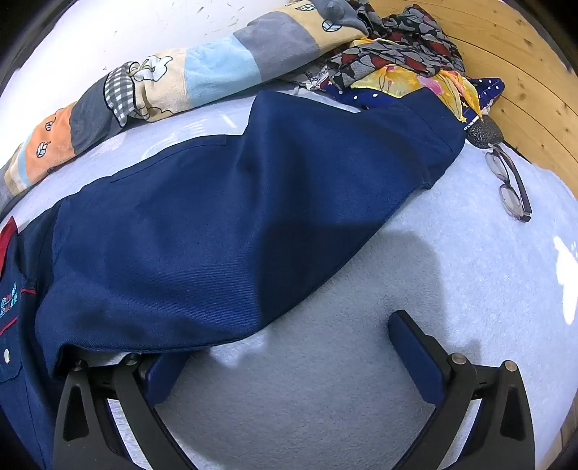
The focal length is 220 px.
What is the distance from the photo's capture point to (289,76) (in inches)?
13.79

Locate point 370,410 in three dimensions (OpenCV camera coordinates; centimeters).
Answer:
(3.0, 6.3, 6.6)

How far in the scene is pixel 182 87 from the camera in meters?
0.300

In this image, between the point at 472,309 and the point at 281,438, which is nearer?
the point at 281,438

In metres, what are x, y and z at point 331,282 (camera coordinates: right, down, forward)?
(0.018, 0.017, 0.103)

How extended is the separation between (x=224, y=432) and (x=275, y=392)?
28mm

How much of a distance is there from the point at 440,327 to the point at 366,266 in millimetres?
51

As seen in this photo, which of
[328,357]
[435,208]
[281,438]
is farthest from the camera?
[435,208]

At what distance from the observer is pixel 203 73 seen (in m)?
0.297

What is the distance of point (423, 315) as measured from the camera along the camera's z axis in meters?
0.091

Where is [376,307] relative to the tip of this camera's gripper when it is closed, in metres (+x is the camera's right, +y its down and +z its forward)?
(0.037, -0.009, -0.034)

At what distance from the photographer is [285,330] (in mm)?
89

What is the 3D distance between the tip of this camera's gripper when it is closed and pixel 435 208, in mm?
125

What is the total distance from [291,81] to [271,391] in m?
0.478

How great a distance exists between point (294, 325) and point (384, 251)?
2.47 inches

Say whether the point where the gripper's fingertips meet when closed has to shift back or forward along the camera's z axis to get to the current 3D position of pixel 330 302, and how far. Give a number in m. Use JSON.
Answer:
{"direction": "back", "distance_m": 0.032}

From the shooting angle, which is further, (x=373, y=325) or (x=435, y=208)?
(x=435, y=208)

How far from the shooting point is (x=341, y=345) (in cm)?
8.5

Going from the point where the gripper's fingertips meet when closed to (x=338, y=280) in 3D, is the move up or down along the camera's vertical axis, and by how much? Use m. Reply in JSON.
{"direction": "up", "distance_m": 0.021}

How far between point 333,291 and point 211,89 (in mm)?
409

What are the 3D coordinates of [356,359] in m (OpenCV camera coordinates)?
(0.026, 0.046, 0.080)

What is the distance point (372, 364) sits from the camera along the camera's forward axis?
7.9 cm

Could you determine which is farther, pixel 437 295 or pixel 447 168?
pixel 447 168

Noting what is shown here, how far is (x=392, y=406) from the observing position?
6.6 centimetres

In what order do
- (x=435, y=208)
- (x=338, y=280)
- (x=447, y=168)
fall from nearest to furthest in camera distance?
1. (x=338, y=280)
2. (x=435, y=208)
3. (x=447, y=168)

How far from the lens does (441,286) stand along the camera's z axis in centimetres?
10.0

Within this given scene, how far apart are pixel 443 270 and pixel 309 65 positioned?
1.402 feet
